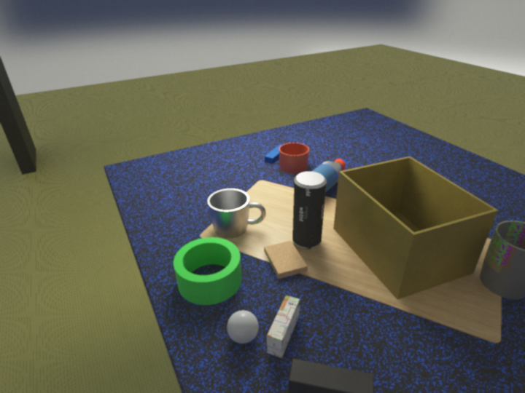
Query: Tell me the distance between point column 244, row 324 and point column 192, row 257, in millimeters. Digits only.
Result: 171
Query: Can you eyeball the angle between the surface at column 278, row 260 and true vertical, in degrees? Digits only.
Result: 90
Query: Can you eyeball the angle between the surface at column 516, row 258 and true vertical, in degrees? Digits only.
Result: 0
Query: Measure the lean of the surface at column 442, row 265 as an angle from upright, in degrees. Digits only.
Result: 0
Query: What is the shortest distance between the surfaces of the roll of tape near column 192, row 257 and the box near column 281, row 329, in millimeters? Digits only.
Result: 86
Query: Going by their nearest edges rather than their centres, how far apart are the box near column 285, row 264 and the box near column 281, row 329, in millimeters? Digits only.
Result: 67
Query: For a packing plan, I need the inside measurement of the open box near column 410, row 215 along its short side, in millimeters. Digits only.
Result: 142
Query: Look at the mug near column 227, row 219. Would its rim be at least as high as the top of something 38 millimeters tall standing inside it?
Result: yes
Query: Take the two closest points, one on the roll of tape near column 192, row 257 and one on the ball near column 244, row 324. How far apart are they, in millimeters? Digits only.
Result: 51
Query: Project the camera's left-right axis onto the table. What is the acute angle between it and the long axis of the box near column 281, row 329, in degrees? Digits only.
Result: 68
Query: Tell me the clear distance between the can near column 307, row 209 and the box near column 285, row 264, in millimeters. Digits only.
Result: 5
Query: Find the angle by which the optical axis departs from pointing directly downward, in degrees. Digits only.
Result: 58
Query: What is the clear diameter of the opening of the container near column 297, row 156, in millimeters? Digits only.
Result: 69
